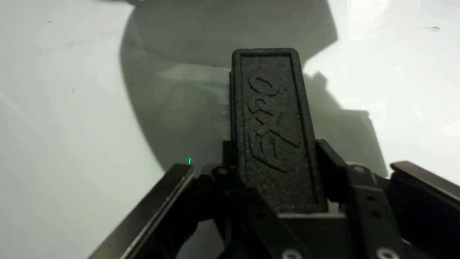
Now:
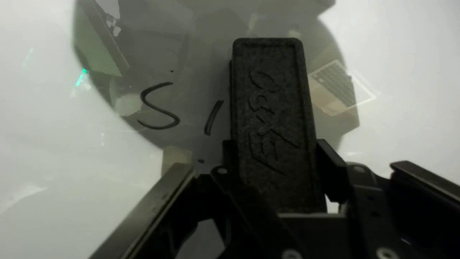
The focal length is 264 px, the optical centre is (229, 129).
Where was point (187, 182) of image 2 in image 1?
on the gripper
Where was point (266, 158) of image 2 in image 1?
moved
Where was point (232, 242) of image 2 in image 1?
on the gripper
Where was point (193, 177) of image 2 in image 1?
on the gripper
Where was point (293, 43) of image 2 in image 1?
moved
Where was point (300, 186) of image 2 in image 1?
moved
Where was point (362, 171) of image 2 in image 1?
on the gripper
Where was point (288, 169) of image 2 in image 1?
moved
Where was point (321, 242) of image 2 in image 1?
on the gripper
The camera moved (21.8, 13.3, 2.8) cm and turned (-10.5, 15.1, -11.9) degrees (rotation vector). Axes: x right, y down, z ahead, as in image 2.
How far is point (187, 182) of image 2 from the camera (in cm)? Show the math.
Match in image 1: it moves with the camera, so can't triangulate
Estimated depth ~ 11.3 cm
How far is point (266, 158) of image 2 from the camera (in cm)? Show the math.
Match in image 1: it moved, so can't triangulate
Estimated depth ~ 14.8 cm
